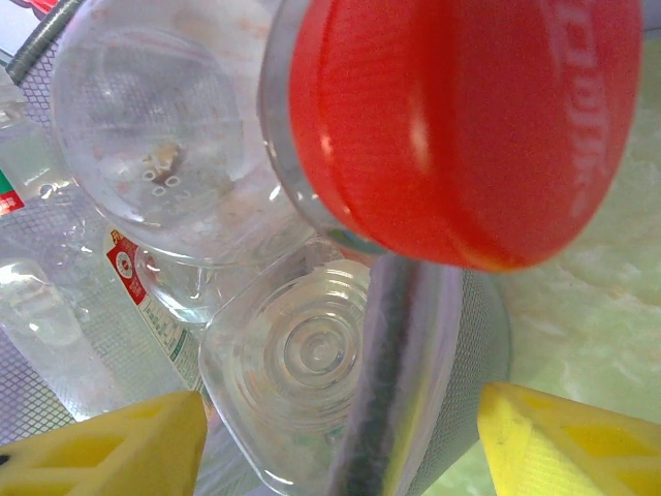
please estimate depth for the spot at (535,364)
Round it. 29 cm
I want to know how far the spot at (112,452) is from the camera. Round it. 7 cm
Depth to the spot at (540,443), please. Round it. 7 cm
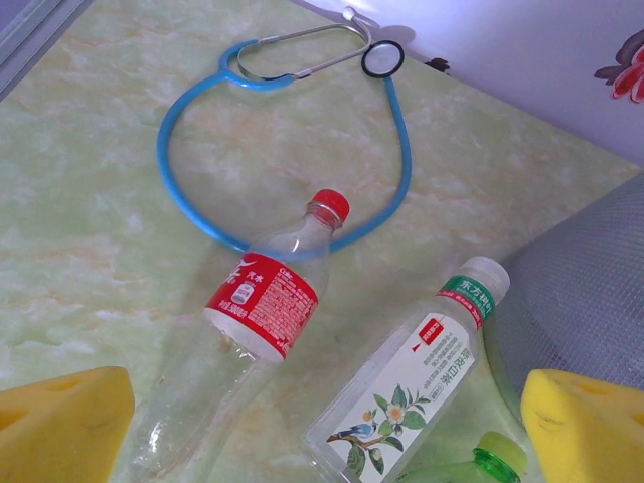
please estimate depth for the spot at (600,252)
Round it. 25 cm
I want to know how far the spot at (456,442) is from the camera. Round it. 30 cm
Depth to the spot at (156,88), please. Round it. 35 cm
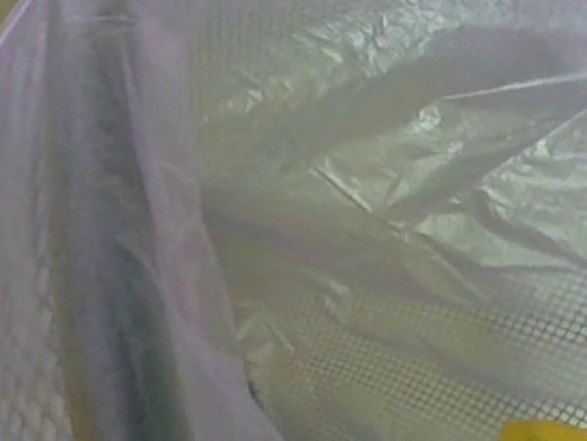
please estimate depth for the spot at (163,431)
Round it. 6 cm
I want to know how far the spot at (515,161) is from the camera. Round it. 29 cm
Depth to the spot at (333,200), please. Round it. 30 cm
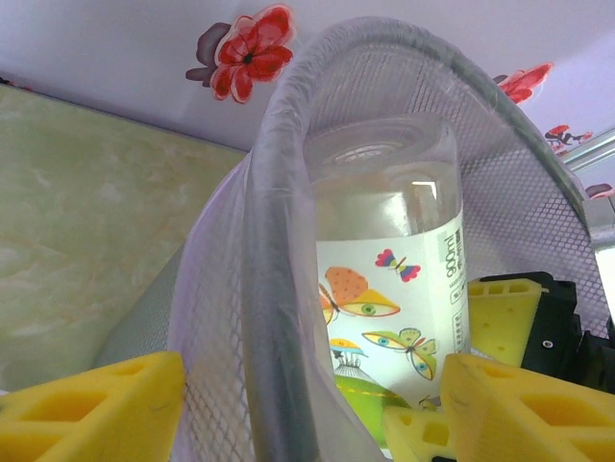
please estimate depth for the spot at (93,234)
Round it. 31 cm
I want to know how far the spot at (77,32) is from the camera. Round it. 31 cm
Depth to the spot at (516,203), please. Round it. 24 cm
